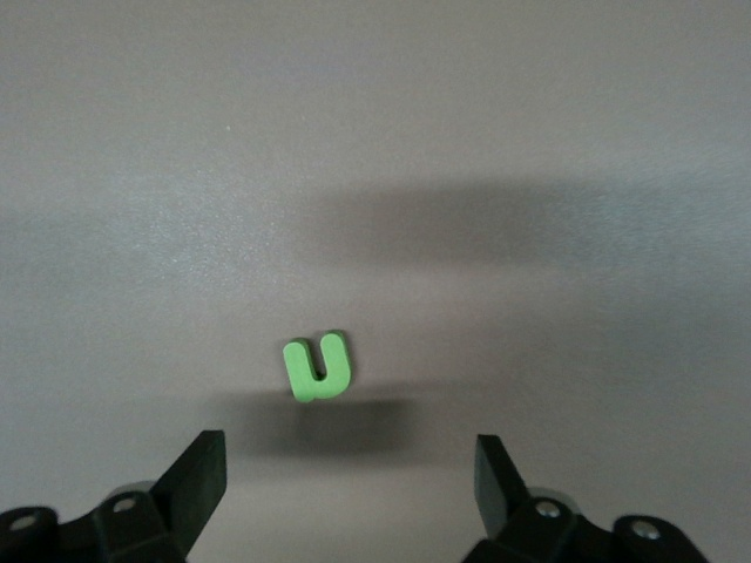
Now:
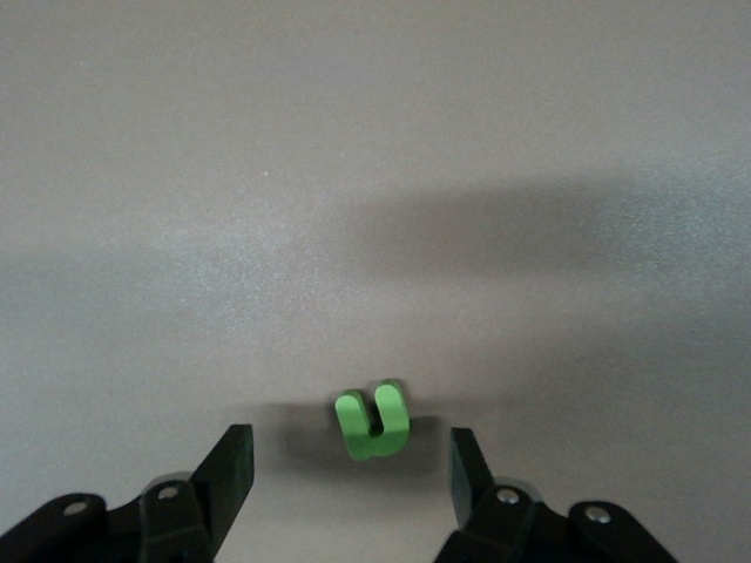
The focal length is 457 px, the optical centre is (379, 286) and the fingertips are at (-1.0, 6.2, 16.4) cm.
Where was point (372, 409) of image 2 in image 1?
[317, 356]
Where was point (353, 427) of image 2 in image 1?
[299, 370]
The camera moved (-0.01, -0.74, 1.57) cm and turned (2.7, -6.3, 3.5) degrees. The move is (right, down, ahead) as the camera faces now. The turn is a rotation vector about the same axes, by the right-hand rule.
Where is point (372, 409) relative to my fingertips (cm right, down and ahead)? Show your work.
Same point in image 1: (317, 356)
Lens distortion: small
With the camera's turn undone = (317, 356) rotated by (-2.7, 6.3, -3.5) degrees = (372, 380)
Parallax in y = 380 − 409 = -29 px
Pixels from centre = 380 − 286 = 94 px
Depth = (focal length × move down − pixels from centre × move ahead) ÷ parallax = (457 × (-0.74) − 94 × 1.57) ÷ (-29) = (-338.18 − 147.58) ÷ (-29) = -485.76 ÷ (-29) = 16.8 cm
Right of the camera = (x − centre x) × depth ÷ focal length = (372 − 379) × 16.8 ÷ 457 = -0.3 cm
Down from the camera = (y − centre y) × depth ÷ focal length = (409 − 286) × 16.8 ÷ 457 = 4.5 cm
From the fingertips = (right, down, depth) − fingertips = (-0.3, 4.5, 16.8) − (-1.0, 6.2, 16.4) = (0.7, -1.7, 0.4) cm
Would closing now pinch that exact spot? maybe
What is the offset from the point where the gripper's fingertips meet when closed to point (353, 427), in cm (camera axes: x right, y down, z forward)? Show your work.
Same point in image 1: (299, 370)
Lens distortion: small
With the camera's turn undone = (299, 370) rotated by (-2.7, 6.3, -3.5) degrees = (355, 394)
Parallax in y = 394 − 427 = -33 px
Pixels from centre = 394 − 286 = 108 px
Depth = (focal length × move down − pixels from centre × move ahead) ÷ parallax = (457 × (-0.74) − 108 × 1.57) ÷ (-33) = (-338.18 − 169.56) ÷ (-33) = -507.74 ÷ (-33) = 15.4 cm
Right of the camera = (x − centre x) × depth ÷ focal length = (353 − 379) × 15.4 ÷ 457 = -0.9 cm
Down from the camera = (y − centre y) × depth ÷ focal length = (427 − 286) × 15.4 ÷ 457 = 4.8 cm
From the fingertips = (right, down, depth) − fingertips = (-0.9, 4.8, 15.4) − (-1.0, 6.2, 16.4) = (0.1, -1.4, -1.0) cm
Would closing now pinch that exact spot? maybe
